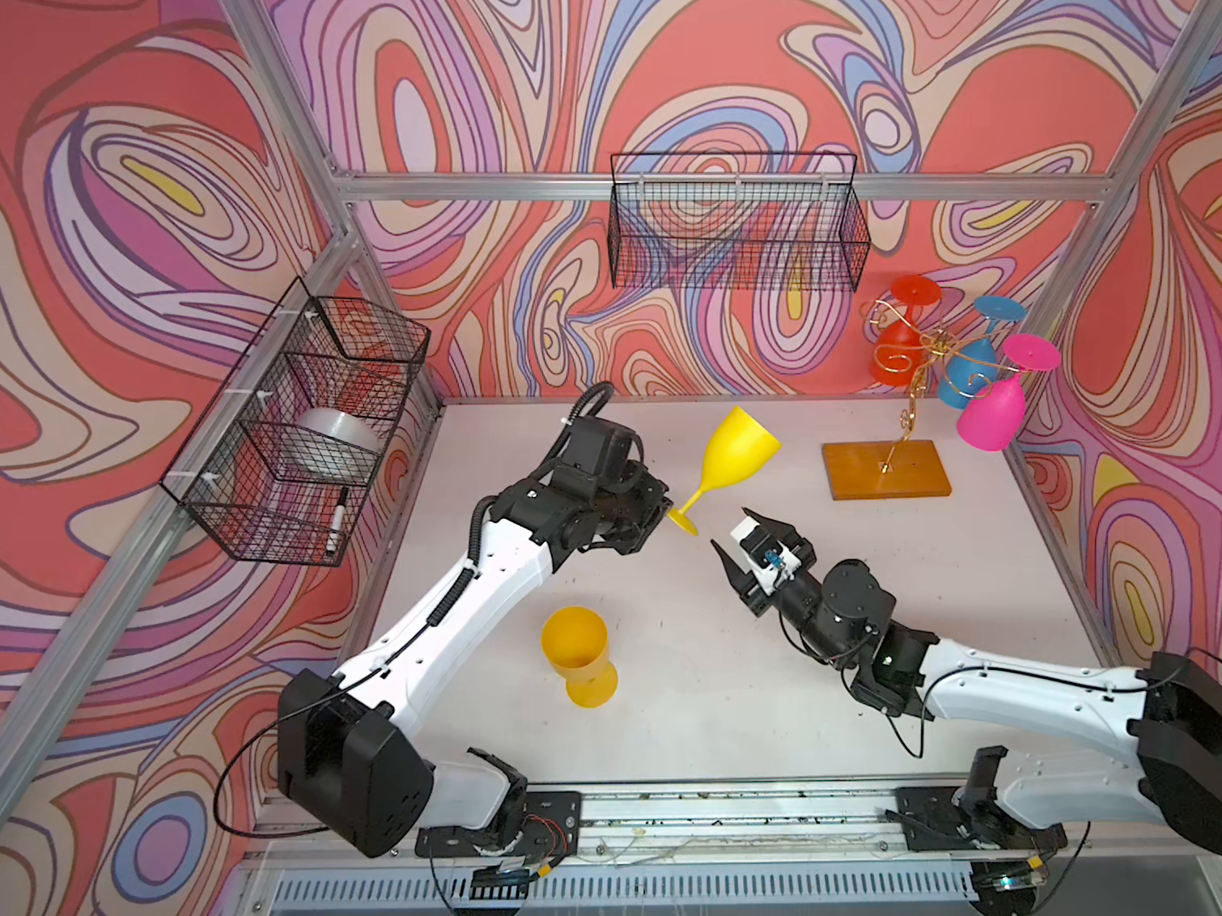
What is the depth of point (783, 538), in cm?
68.6
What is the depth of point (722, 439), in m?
0.78
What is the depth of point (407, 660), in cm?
43.4
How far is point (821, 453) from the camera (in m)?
1.15
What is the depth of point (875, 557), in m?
1.00
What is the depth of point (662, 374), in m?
1.24
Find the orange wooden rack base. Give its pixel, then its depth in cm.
(891, 468), 110.3 cm
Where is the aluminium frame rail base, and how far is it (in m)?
(800, 847), 0.738 m
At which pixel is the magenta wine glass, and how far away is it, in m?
(980, 426), 0.935 m
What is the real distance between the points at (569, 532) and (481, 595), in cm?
9.8
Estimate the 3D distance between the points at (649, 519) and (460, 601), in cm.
28.4
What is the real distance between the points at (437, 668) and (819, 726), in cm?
57.3
